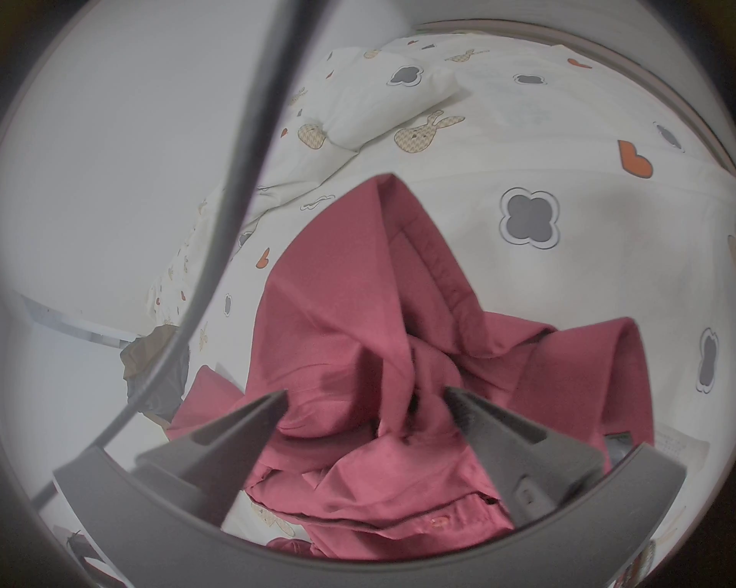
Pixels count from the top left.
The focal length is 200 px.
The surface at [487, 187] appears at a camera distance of 13.3 cm.
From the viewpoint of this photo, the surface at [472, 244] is 13.2 cm away.
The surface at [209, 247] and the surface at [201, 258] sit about 6.1 cm from each other.
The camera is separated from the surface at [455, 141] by 16.1 cm.
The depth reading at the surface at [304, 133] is 21.6 cm.
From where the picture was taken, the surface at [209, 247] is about 40.1 cm away.
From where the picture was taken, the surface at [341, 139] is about 21.1 cm away.
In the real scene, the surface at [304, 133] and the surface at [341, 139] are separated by 5.8 cm, point to point.
